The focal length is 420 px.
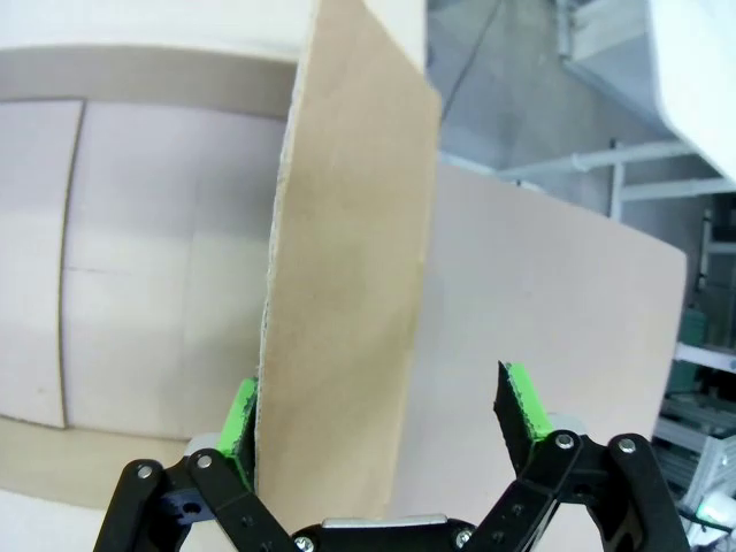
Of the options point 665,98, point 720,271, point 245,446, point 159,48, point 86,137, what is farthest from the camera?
point 720,271

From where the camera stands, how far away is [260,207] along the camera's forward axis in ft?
0.935

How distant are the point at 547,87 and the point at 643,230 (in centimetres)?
81.1

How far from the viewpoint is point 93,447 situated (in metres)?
0.237

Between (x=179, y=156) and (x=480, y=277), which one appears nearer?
(x=179, y=156)

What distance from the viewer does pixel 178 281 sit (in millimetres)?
272

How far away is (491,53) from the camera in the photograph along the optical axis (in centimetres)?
128.8

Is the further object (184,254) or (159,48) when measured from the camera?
(184,254)

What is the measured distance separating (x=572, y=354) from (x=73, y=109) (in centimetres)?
50.0

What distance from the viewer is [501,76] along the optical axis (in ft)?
4.292

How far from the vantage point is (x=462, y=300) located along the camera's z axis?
348 millimetres

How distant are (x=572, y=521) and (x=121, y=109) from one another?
640mm

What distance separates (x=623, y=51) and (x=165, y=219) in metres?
1.662

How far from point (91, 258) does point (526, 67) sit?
1.557 metres

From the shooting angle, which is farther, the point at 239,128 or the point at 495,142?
the point at 495,142

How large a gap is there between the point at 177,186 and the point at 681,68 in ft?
2.247

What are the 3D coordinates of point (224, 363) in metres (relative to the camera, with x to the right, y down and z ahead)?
(-0.104, 0.057, 0.286)

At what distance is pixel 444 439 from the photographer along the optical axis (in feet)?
1.169

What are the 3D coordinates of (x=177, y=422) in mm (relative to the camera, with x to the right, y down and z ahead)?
(-142, 102, 278)

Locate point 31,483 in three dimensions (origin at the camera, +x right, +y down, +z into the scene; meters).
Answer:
(-0.201, 0.118, 0.169)

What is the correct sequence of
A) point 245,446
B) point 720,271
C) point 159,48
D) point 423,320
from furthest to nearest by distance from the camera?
point 720,271, point 423,320, point 159,48, point 245,446

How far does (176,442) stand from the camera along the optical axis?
277 mm

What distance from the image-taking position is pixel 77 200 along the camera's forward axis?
0.243 meters
